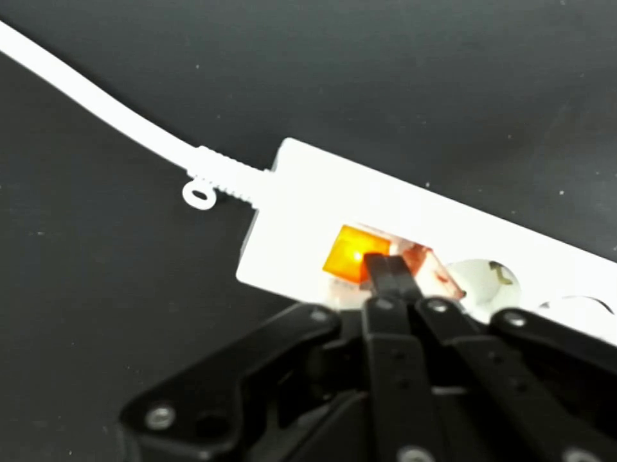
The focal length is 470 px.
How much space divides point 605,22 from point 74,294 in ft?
0.819

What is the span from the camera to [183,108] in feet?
0.607

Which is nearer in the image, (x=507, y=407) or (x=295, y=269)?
(x=507, y=407)

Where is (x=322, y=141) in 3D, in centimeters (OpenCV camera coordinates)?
(0.5, -3.6, 19.1)

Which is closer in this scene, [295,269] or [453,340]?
[453,340]

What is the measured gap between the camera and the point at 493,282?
0.182m

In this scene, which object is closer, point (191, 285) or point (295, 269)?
point (295, 269)

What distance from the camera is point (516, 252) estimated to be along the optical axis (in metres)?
0.179

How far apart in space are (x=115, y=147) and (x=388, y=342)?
145mm

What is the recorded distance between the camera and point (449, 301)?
13.2cm

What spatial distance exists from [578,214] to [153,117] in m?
0.183

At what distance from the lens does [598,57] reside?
17.7cm

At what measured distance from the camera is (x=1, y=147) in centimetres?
19.3

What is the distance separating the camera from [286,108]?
7.29 inches

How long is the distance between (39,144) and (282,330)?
5.64 inches

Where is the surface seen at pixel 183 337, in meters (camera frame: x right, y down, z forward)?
(-0.063, 0.054, 0.237)

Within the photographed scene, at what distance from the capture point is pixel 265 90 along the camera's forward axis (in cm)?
18.2

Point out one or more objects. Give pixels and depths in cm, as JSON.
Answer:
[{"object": "glowing orange rocker switch", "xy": [349, 253], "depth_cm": 16.8}]
